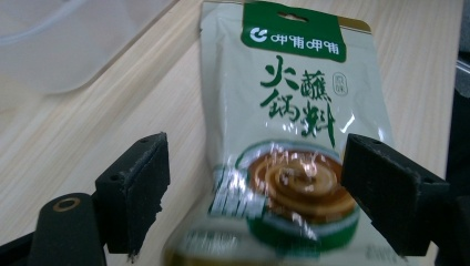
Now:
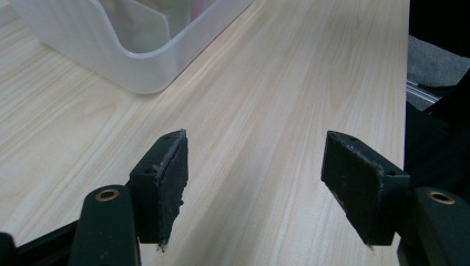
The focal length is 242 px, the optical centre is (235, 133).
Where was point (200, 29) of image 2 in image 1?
out of view
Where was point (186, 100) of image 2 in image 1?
[123, 100]
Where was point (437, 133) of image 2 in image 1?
out of view
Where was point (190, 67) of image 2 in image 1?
[135, 46]
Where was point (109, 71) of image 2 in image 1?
out of view
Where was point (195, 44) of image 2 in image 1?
[135, 12]
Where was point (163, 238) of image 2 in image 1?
on the gripper
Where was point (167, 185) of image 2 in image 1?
on the gripper
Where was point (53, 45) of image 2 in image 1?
out of view
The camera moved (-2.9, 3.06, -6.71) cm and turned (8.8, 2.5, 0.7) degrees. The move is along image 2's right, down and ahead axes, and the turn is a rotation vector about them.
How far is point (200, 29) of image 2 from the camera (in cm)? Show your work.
In image 1: out of view, so can't triangulate
Estimated depth ≈ 19.6 cm
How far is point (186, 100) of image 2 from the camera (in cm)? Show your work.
In image 1: (123, 100)
Lens distortion: small
Corrected for the turn = (123, 100) rotated by (-8.8, -2.5, -0.7) degrees = (111, 139)
Shift in x = 111 − 186 = -75 px
Pixels from centre = 111 − 235 = -124 px
Depth = (focal length × move right − pixels from centre × move ahead) / shift = (242 × (-2.9) − (-124) × (-6.71)) / (-75) = (-701.8 − 832.04) / (-75) = -1533.84 / (-75) = 20.5 cm
